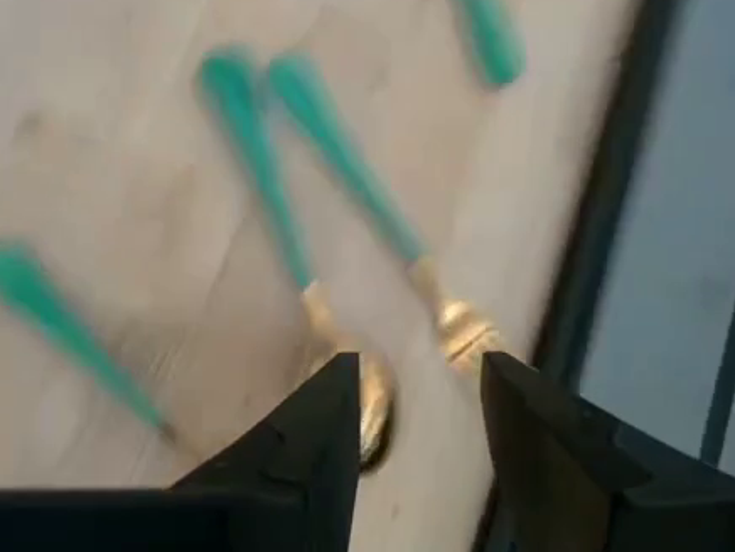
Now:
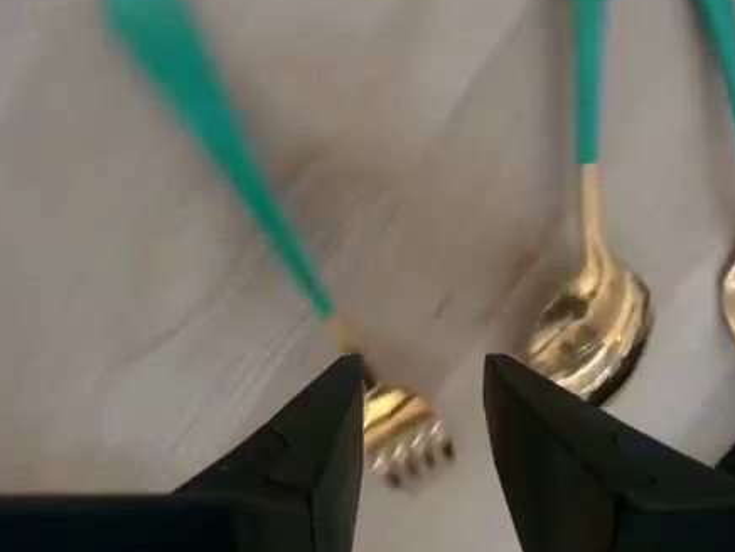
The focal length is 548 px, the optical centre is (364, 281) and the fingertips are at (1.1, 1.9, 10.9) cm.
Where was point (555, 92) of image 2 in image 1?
[274, 249]
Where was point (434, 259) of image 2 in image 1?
[232, 369]
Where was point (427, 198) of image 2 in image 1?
[216, 331]
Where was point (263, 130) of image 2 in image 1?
[98, 317]
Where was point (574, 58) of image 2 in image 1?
[277, 227]
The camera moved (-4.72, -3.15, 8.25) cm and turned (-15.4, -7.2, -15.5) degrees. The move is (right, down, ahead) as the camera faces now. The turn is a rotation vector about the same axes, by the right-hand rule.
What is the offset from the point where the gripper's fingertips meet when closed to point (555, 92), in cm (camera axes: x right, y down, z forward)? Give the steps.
Match in image 1: (274, 249)
Lens distortion: small
Without the rotation = (274, 249) rotated by (15.4, 7.2, 15.5) degrees = (373, 83)
Disparity in x = 373 - 555 = -182 px
Pixels from centre = 373 - 364 = 9 px
Depth = (focal length * move right - pixels from centre * move ahead) / disparity = (548 * (-4.72) - 9 * 8.25) / (-182) = (-2586.56 - 74.25) / (-182) = -2660.81 / (-182) = 14.6 cm
Right of the camera = (x - centre x) * depth / focal length = (555 - 364) * 14.6 / 548 = 5.1 cm
Down from the camera = (y - centre y) * depth / focal length = (92 - 281) * 14.6 / 548 = -5.0 cm
From the fingertips = (right, down, depth) - fingertips = (5.1, -5.0, 14.6) - (1.1, 1.9, 10.9) = (4.0, -6.9, 3.7) cm
Between the fingers? no
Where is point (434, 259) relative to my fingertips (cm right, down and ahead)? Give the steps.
Match in image 1: (232, 369)
Lens distortion: small
Without the rotation = (232, 369) rotated by (15.4, 7.2, 15.5) degrees = (304, 193)
Disparity in x = 304 - 434 = -130 px
Pixels from centre = 304 - 364 = -60 px
Depth = (focal length * move right - pixels from centre * move ahead) / disparity = (548 * (-4.72) - (-60) * 8.25) / (-130) = (-2586.56 - (-495)) / (-130) = -2091.56 / (-130) = 16.1 cm
Right of the camera = (x - centre x) * depth / focal length = (434 - 364) * 16.1 / 548 = 2.1 cm
Down from the camera = (y - centre y) * depth / focal length = (259 - 281) * 16.1 / 548 = -0.6 cm
From the fingertips = (right, down, depth) - fingertips = (2.1, -0.6, 16.1) - (1.1, 1.9, 10.9) = (1.0, -2.5, 5.2) cm
Between the fingers? no
